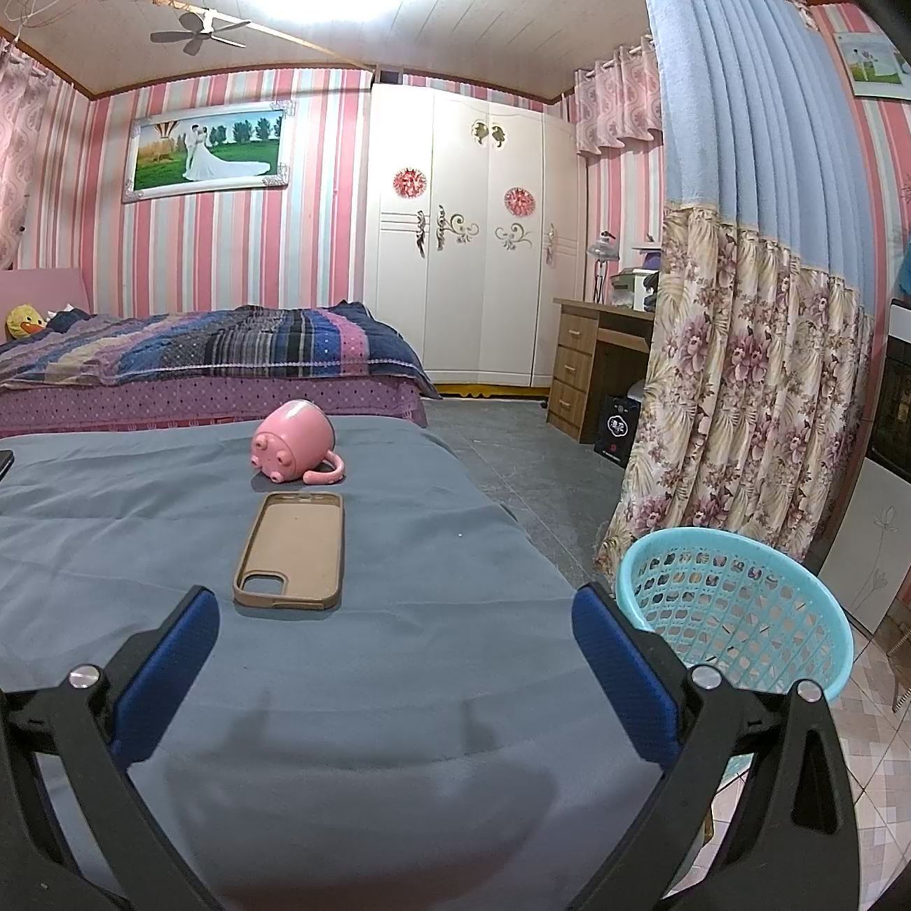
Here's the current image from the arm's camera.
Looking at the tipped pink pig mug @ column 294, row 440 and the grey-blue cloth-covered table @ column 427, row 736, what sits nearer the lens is the grey-blue cloth-covered table.
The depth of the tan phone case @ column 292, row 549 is 13.1 inches.
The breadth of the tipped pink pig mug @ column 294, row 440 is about 3.6 inches.
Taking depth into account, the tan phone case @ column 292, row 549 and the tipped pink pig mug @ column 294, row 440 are 5.4 inches apart.
